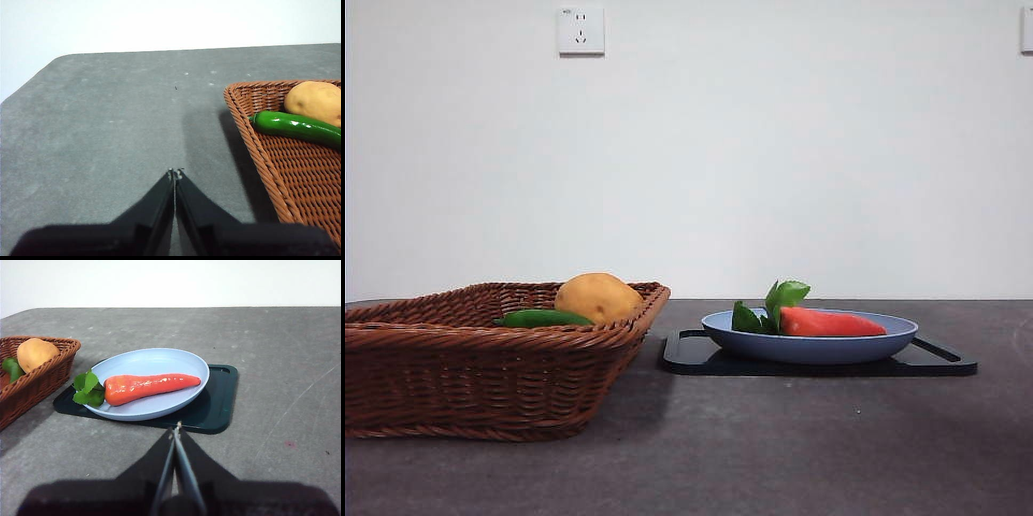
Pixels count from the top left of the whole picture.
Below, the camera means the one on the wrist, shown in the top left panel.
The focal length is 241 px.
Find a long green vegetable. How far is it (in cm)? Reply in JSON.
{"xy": [295, 127], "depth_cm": 31.8}
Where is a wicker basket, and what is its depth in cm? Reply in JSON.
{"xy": [250, 138], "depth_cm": 24.9}
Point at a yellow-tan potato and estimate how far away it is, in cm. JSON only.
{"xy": [314, 102], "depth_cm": 31.9}
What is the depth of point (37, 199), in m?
0.274
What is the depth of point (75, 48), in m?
0.721
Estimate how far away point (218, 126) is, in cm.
38.4
